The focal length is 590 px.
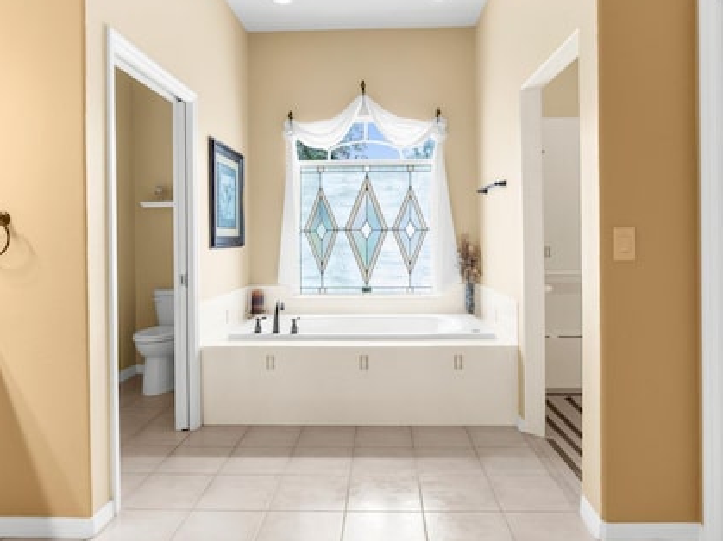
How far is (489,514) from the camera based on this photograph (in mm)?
2542

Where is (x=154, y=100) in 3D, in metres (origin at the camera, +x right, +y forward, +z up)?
(-1.84, 5.15, 1.51)

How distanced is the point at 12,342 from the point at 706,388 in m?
2.63

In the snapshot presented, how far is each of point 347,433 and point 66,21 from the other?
2.58m

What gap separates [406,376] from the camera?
12.1 feet

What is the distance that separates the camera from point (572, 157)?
172 inches

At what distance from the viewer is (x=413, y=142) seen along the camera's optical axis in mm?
4820

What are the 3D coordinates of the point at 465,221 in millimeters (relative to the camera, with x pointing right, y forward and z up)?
(848, 4849, 409)

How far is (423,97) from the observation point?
4.80 metres

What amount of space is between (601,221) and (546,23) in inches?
46.5

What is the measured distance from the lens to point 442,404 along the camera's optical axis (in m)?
3.70

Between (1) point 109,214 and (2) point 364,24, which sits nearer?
(1) point 109,214

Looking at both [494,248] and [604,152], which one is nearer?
[604,152]

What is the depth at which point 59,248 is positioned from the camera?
7.51 ft

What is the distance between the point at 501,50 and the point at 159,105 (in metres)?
3.02

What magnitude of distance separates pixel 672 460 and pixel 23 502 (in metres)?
2.49

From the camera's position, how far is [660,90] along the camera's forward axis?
86.5 inches

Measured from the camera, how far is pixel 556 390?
14.6 feet

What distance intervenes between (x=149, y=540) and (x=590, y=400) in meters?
1.81

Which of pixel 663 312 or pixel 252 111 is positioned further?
pixel 252 111

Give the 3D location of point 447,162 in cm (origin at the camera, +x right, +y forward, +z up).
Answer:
(71, 485, 89)
